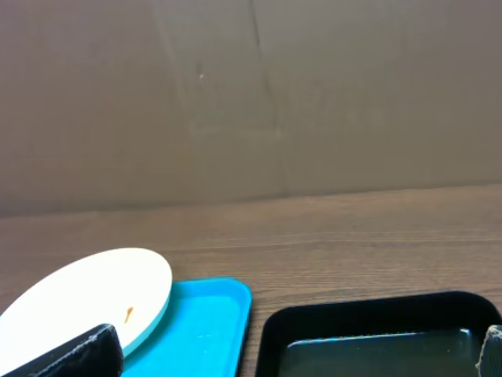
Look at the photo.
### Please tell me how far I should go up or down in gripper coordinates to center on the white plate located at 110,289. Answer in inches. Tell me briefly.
It's 7.8 inches down in the gripper's frame.

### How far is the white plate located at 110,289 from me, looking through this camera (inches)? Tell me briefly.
17.3 inches, roughly.

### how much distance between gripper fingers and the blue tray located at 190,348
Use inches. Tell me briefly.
11.8 inches.

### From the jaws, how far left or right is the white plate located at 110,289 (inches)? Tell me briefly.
About 8.8 inches left, I think.

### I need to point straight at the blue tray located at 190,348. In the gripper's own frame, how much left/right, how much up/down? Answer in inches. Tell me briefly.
Move 4.1 inches left and 7.9 inches down.

